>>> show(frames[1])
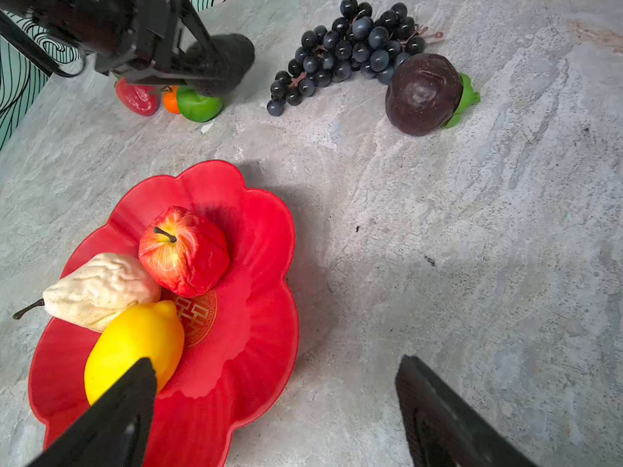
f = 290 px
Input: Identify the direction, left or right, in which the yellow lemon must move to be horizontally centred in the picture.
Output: right
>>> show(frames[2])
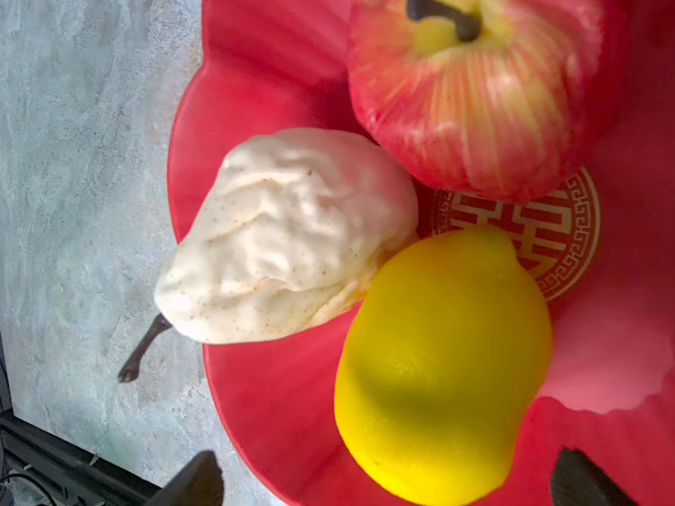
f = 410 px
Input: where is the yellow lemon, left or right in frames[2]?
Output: right
